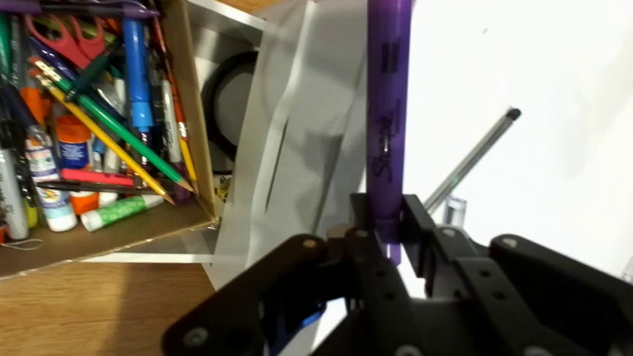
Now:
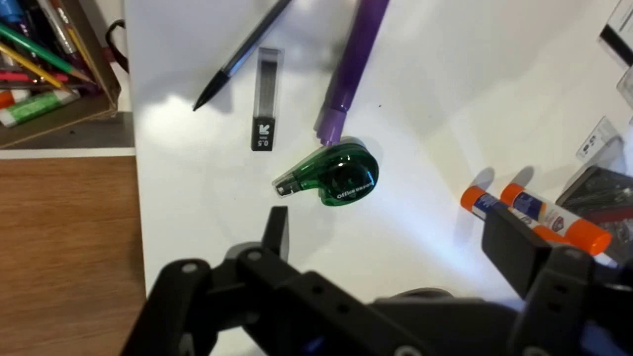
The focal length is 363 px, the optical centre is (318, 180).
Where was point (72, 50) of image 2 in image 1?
[178, 159]
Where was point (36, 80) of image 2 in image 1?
[140, 185]
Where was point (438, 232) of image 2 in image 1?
out of view
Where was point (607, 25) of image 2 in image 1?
out of view
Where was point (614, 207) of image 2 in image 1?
out of view
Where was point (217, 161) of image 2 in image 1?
hidden
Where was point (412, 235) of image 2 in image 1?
out of view
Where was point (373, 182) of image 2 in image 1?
hidden
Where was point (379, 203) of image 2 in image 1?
hidden
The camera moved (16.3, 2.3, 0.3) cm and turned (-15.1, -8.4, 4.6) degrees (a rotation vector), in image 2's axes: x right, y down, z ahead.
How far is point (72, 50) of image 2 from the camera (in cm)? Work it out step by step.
Match in image 1: (178, 159)
Lens distortion: small
Corrected for the turn = (178, 159) rotated by (15.1, 8.4, -4.6) degrees = (226, 72)
Parallax in x = 226 - 72 = 154 px
Pixels from centre = 226 - 318 = -92 px
Depth = (focal length * move right - pixels from centre * move ahead) / parallax = (363 * 16.3 - (-92) * 0.3) / 154 = (5916.9 - (-27.6)) / 154 = 5944.5 / 154 = 38.6 cm
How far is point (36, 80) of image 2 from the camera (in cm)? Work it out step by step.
Match in image 1: (140, 185)
Lens distortion: small
Corrected for the turn = (140, 185) rotated by (15.1, 8.4, -4.6) degrees = (196, 102)
Parallax in x = 196 - 36 = 160 px
Pixels from centre = 196 - 318 = -122 px
Depth = (focal length * move right - pixels from centre * move ahead) / parallax = (363 * 16.3 - (-122) * 0.3) / 160 = (5916.9 - (-36.6)) / 160 = 5953.5 / 160 = 37.2 cm
